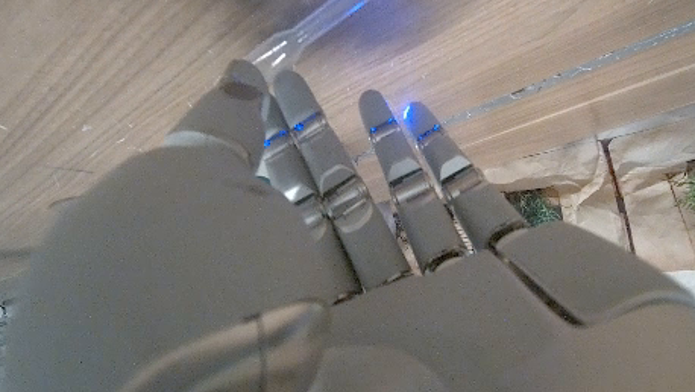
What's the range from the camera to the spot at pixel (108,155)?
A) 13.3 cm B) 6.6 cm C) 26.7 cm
C)
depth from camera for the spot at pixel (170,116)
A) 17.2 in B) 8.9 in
B)
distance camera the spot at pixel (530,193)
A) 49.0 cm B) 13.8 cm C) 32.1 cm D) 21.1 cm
A)
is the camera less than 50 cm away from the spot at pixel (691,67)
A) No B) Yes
B)
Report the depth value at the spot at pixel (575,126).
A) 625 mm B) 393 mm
B)
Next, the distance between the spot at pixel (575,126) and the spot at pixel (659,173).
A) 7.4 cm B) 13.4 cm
B)
